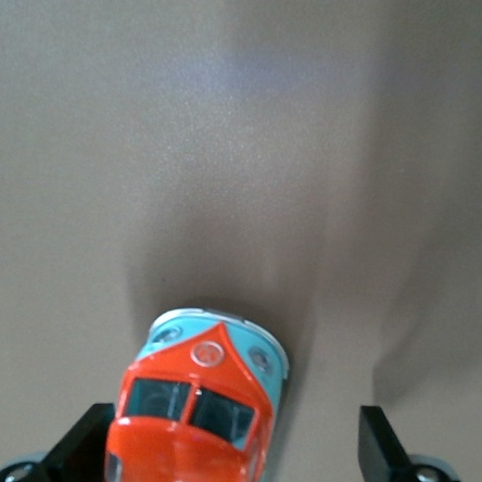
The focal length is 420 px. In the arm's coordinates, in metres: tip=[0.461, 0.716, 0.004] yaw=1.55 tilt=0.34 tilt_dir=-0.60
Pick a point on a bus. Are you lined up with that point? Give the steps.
Bus: at (191, 418)
Where the gripper would land: (247, 398)
Offset right in the image ≈ -0.003 m
Offset up in the image ≈ 0.034 m, ignoring height (the point only appears below the landing spot because of the viewpoint)
Image right, in the arm's axes = (cos(yaw), sin(yaw)) = (cos(1.55), sin(1.55)) = (0.021, 1.000)
Image up, in the arm's axes = (-sin(yaw), cos(yaw)) = (-1.000, 0.021)
Move = offset right × image right + offset up × image up = -0.003 × (0.021, 1.000) + 0.034 × (-1.000, 0.021) = (-0.034, -0.002) m
Target = tip + move = (0.461, 0.716) + (-0.034, -0.002) = (0.427, 0.714) m
Length of the move = √((-0.034)² + (-0.002)²) = 0.034 m
Lined up (within 0.02 m)? 0.034 ≥ 0.02, so no
